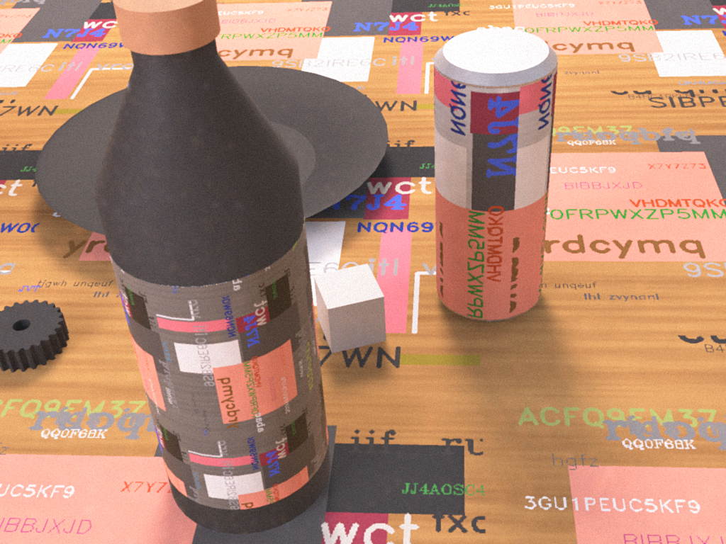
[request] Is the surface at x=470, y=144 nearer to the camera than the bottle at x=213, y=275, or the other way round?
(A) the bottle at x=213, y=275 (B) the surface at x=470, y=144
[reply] A
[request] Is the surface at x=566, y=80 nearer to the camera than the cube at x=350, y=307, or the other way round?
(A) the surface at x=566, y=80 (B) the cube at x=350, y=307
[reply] B
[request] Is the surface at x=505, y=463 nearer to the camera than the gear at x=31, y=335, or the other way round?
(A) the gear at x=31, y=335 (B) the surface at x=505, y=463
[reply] B
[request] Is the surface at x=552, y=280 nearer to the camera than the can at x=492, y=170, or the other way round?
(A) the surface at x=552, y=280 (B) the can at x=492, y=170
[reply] B
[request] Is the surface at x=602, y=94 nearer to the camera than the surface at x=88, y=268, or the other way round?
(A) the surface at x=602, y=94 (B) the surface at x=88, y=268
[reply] B
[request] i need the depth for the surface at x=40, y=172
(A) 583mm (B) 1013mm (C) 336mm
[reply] A
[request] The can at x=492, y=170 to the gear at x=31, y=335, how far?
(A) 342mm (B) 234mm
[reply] B
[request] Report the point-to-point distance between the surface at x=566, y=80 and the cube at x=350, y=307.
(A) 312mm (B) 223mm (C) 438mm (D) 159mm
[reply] A
